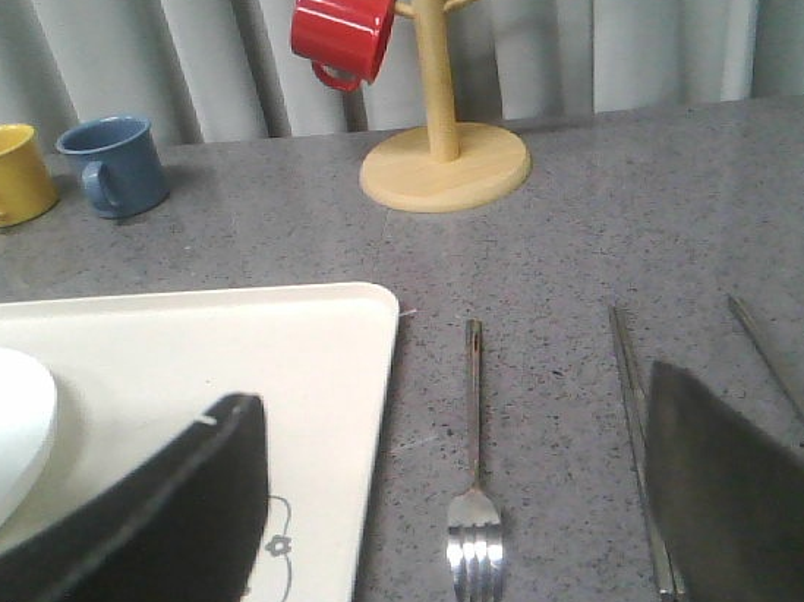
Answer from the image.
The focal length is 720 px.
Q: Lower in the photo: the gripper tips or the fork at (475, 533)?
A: the fork at (475, 533)
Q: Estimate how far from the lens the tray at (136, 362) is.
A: 0.451 m
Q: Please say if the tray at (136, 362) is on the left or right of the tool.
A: left
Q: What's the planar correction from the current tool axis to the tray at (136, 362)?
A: left: 0.197 m and down: 0.157 m
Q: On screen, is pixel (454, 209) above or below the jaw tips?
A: above
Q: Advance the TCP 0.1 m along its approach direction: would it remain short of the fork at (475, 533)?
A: yep
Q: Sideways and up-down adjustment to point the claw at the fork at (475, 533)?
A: right: 0.009 m and down: 0.168 m
